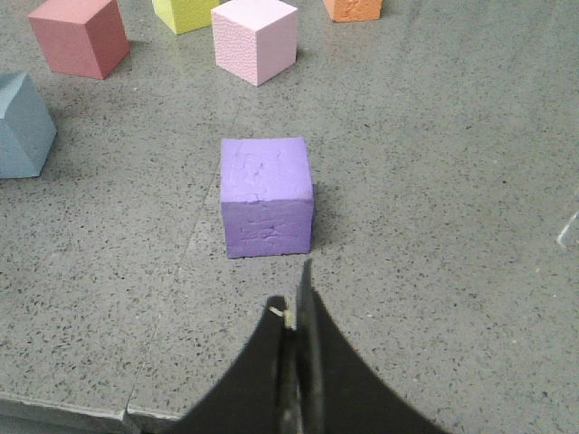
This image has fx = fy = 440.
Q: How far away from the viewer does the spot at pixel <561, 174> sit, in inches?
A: About 15 in.
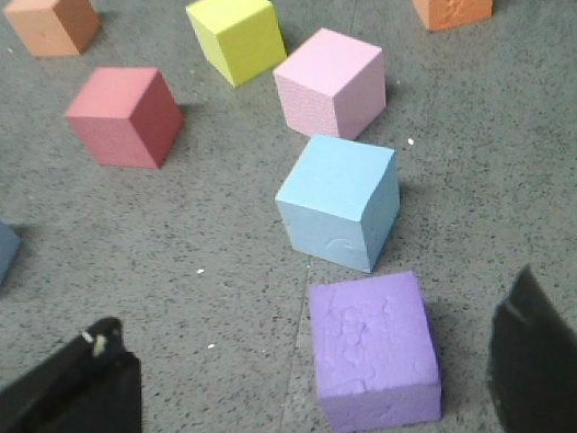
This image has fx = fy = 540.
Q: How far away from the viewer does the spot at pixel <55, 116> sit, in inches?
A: About 21 in.
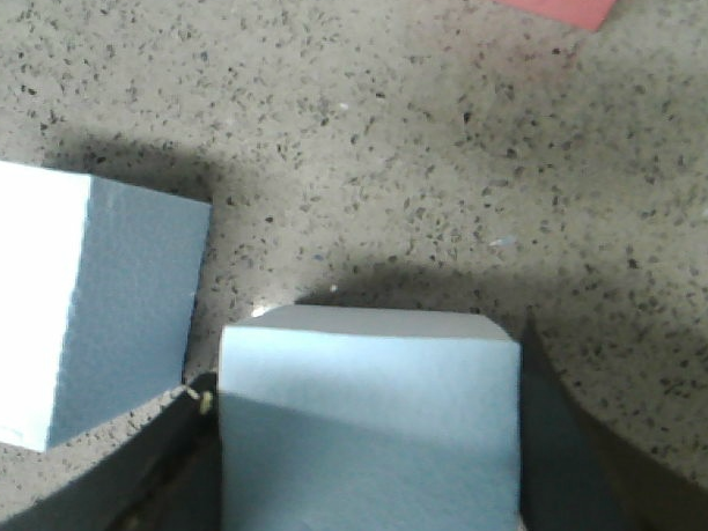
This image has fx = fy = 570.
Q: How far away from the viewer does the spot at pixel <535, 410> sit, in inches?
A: About 4 in.
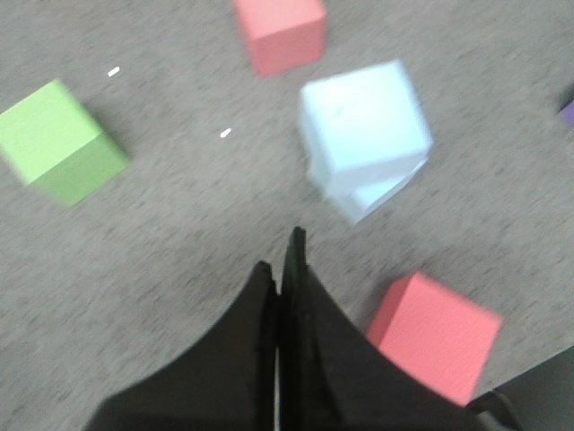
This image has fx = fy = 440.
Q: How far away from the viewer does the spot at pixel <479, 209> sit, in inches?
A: About 14 in.
